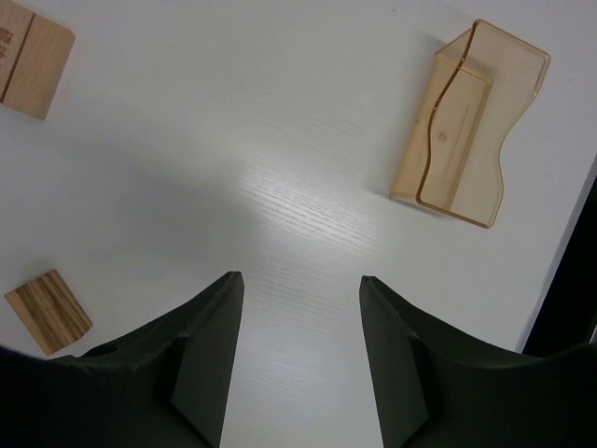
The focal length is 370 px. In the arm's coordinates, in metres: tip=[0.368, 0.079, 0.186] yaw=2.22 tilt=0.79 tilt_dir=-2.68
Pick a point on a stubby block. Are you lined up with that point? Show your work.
Stubby block: at (49, 311)
Where the gripper would land if lowered vertically: (259, 234)
Gap right in the picture ≈ -0.172 m
Gap up in the picture ≈ -0.056 m
Picture right, in the arm's axes = (cos(yaw), sin(yaw)) = (cos(2.22), sin(2.22)) = (-0.605, 0.797)
Picture up, in the arm's axes = (-sin(yaw), cos(yaw)) = (-0.797, -0.605)
Move = gap right * picture right + gap up * picture up = -0.172 * (-0.605, 0.797) + (-0.056) * (-0.797, -0.605) = (0.149, -0.103) m
Goal = tip + move = (0.368, 0.079) + (0.149, -0.103) = (0.517, -0.024) m
Length of the move = sqrt(0.149^2 + (-0.103)^2) = 0.181 m
Lined up (within 0.02 m)? 0.181 >= 0.02, so no
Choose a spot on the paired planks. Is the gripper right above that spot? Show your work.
Paired planks: at (33, 56)
Where the gripper would land if lowered vertically: (259, 234)
Gap right in the picture ≈ -0.175 m
Gap up in the picture ≈ 0.145 m
Picture right, in the arm's axes = (cos(yaw), sin(yaw)) = (cos(2.22), sin(2.22)) = (-0.605, 0.797)
Picture up, in the arm's axes = (-sin(yaw), cos(yaw)) = (-0.797, -0.605)
Move = gap right * picture right + gap up * picture up = -0.175 * (-0.605, 0.797) + 0.145 * (-0.797, -0.605) = (-0.010, -0.227) m
Goal = tip + move = (0.368, 0.079) + (-0.010, -0.227) = (0.358, -0.148) m
Length of the move = sqrt((-0.010)^2 + (-0.227)^2) = 0.227 m
Lined up (within 0.02 m)? 0.227 >= 0.02, so no
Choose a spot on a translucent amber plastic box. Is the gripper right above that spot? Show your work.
Translucent amber plastic box: at (466, 122)
Where the gripper would land if lowered vertically: (259, 234)
Gap right in the picture ≈ 0.215 m
Gap up in the picture ≈ 0.111 m
Picture right, in the arm's axes = (cos(yaw), sin(yaw)) = (cos(2.22), sin(2.22)) = (-0.605, 0.797)
Picture up, in the arm's axes = (-sin(yaw), cos(yaw)) = (-0.797, -0.605)
Move = gap right * picture right + gap up * picture up = 0.215 * (-0.605, 0.797) + 0.111 * (-0.797, -0.605) = (-0.219, 0.104) m
Goal = tip + move = (0.368, 0.079) + (-0.219, 0.104) = (0.149, 0.183) m
Length of the move = sqrt((-0.219)^2 + 0.104^2) = 0.242 m
Lined up (within 0.02 m)? 0.242 >= 0.02, so no
